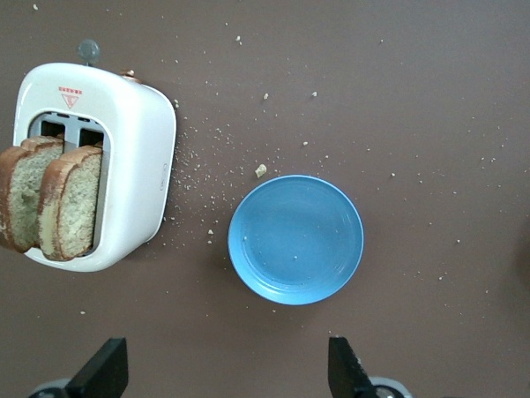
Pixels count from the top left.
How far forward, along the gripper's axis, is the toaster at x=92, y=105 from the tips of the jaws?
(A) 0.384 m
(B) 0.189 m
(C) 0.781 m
B
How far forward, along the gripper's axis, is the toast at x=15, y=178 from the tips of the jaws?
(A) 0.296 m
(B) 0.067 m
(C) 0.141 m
C
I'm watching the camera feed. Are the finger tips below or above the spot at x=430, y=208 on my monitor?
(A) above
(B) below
B
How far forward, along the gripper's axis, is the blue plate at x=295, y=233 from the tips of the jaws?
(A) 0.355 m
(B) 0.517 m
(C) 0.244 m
A
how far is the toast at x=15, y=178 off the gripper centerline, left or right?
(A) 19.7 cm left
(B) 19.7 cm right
A
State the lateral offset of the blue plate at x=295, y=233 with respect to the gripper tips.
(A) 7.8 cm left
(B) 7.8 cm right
B
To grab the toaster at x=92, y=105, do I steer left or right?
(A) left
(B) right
A
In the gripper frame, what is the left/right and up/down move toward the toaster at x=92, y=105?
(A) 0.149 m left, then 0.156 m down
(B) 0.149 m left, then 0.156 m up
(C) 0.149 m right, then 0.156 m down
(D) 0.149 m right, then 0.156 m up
B
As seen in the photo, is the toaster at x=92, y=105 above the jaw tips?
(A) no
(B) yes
B
